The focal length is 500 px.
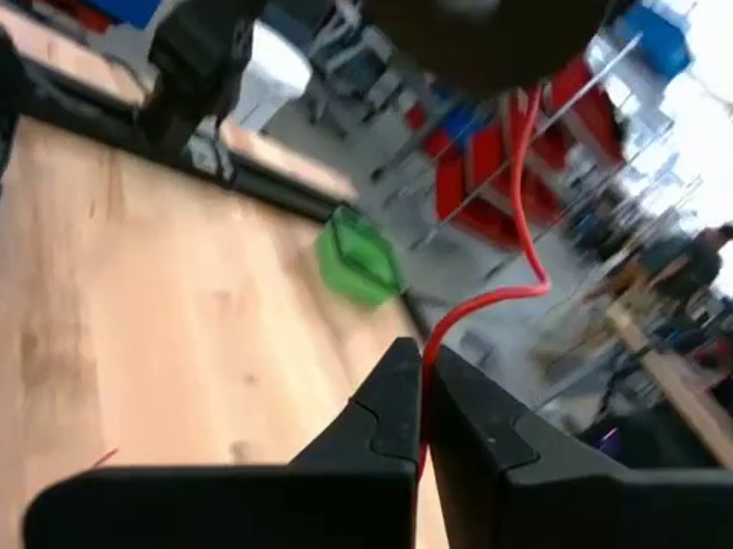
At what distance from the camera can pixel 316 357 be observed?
1.695ft

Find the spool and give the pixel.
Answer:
(498,31)

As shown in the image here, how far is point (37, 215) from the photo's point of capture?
389 mm

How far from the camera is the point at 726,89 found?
139.76 inches

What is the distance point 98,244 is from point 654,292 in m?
3.374

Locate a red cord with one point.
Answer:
(475,304)

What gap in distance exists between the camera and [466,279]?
3.575 meters

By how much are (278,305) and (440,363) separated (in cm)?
45.0

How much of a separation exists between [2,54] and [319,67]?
10.777 feet

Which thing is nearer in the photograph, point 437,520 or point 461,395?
point 461,395

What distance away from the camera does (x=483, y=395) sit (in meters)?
0.077

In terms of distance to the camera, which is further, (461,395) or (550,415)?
(550,415)

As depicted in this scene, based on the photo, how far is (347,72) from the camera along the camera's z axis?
3563 millimetres

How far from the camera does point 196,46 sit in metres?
0.467

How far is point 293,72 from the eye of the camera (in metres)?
1.742

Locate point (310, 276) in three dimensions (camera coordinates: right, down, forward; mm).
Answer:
(-69, 3, 613)

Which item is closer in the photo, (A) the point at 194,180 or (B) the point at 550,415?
(A) the point at 194,180

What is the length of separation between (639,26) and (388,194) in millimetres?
1792

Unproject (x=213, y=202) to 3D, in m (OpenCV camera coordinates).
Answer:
(-0.175, -0.083, 0.569)
